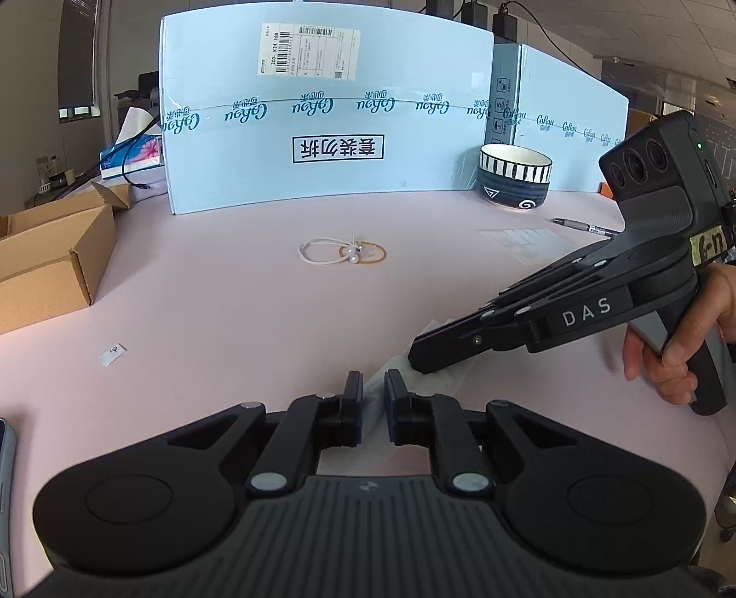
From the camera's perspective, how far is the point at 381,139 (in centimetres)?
45.3

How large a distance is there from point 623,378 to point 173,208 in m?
0.519

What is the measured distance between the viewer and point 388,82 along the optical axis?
16.00 inches

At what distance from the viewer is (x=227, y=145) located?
38.7cm

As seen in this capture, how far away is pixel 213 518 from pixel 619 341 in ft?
0.913

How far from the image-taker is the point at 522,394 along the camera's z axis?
0.576 ft

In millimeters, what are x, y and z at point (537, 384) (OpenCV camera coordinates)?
(99, 50, 182)

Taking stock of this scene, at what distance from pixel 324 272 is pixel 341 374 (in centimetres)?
11.8

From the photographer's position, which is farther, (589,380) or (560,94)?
(560,94)

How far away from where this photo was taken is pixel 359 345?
20.7 cm

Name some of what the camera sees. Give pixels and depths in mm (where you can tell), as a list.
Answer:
- shopping bag [444,379]: 184 mm
- striped bowl [514,181]: 428 mm
- rubber band [342,253]
- open cardboard box [50,257]
- pen [584,226]: 423 mm

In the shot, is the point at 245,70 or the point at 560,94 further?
the point at 560,94

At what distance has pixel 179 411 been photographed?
15.3cm

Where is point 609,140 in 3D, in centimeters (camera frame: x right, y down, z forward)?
(59.7, -39.4, 63.3)

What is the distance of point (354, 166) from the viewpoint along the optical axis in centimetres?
46.3

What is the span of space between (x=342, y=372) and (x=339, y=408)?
75mm

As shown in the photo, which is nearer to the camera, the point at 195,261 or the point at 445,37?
the point at 195,261

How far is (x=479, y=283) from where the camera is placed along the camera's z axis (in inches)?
10.95
